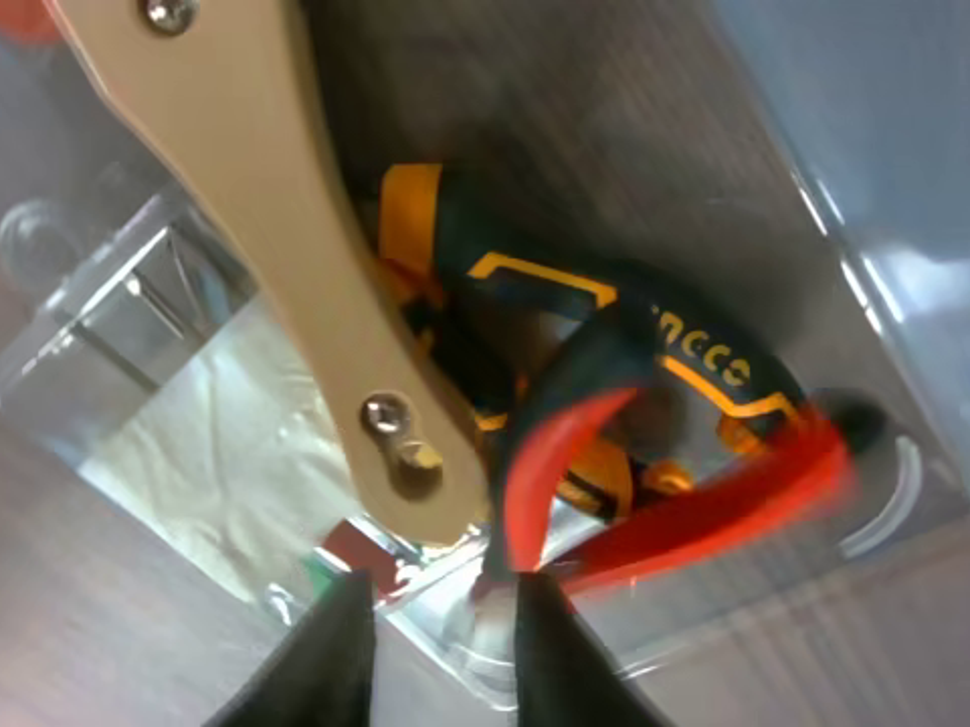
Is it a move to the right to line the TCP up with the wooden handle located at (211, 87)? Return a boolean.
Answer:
false
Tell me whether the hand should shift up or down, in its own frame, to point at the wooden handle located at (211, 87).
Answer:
up
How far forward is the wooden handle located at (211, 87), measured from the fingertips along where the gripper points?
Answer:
~1.5 in
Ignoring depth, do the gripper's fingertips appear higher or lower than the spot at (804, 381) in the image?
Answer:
lower
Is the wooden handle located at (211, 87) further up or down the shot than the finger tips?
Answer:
up
